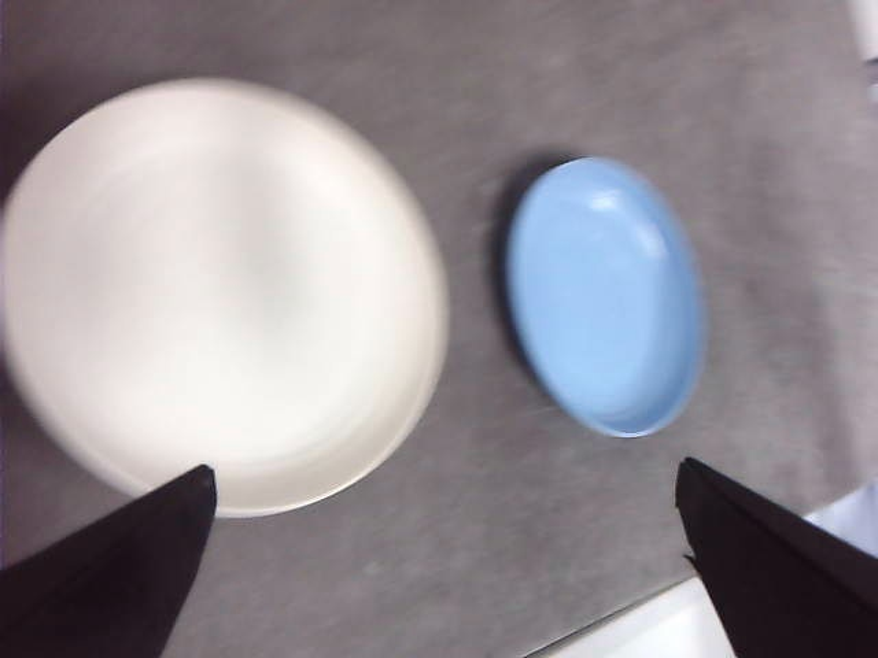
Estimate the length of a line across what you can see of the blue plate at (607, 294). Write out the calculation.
Physical size: about 19.8 cm
Edge pixels: (573, 159), (633, 436)
Size in the image = sqrt((633 - 573)^2 + (436 - 159)^2) = 283 px
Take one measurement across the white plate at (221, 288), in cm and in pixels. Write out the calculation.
Physical size: about 20.2 cm
Edge pixels: (224, 81), (224, 516)
Size in the image = 516 - 81 = 435 px
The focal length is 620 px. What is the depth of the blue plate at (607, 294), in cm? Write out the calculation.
Distance = focal length * physical size / size in the image = 620 * 19.8 / 283 = 43.4 cm
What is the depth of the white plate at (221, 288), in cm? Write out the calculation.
Distance = focal length * physical size / size in the image = 620 * 20.2 / 435 = 28.8 cm
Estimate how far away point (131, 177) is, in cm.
28.6
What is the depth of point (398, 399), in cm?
35.0
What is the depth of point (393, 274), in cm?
36.0
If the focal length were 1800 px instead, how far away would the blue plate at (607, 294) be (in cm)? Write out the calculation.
Distance = focal length * physical size / size in the image = 1800 * 19.8 / 283 = 125.9 cm
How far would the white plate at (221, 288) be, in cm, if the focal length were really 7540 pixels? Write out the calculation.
Distance = focal length * physical size / size in the image = 7540 * 20.2 / 435 = 350.1 cm
